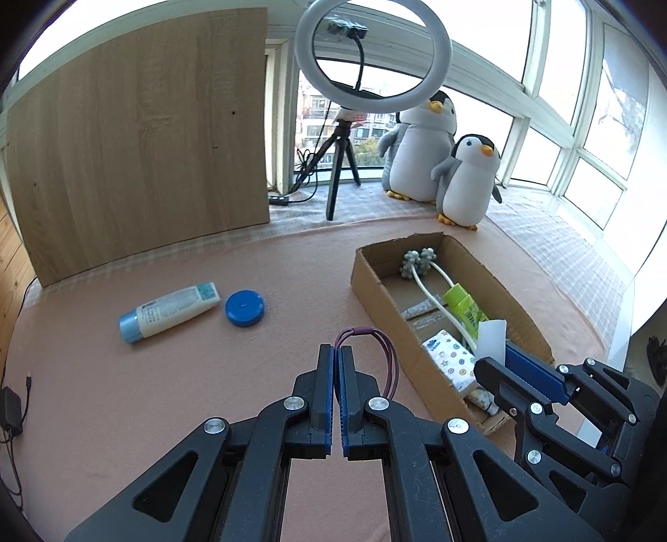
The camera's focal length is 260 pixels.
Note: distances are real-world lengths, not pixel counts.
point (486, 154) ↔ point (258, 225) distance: 458 mm
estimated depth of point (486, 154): 391 mm
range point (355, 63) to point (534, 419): 613 mm
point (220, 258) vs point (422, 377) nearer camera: point (422, 377)
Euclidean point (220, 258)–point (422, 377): 321 mm
